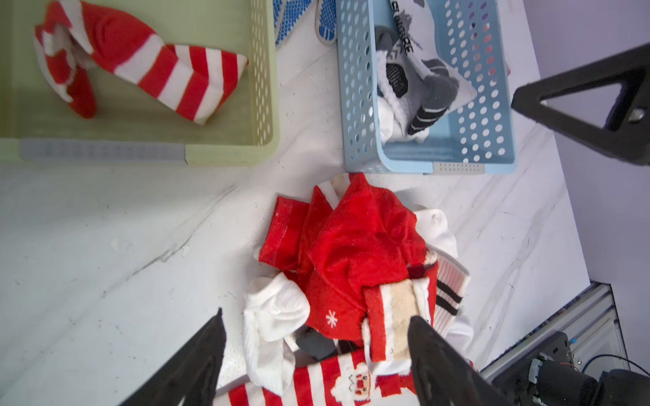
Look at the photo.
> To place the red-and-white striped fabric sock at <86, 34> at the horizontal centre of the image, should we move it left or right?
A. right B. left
A.
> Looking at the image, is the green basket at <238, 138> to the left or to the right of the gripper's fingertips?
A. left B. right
A.
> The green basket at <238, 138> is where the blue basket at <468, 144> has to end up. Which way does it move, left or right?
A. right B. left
B.
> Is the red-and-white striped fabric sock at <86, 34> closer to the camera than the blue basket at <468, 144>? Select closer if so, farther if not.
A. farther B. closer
B.
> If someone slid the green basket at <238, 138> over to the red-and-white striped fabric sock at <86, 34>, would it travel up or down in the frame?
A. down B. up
B.
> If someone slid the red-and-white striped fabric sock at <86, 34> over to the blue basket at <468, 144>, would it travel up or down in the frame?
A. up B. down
B.
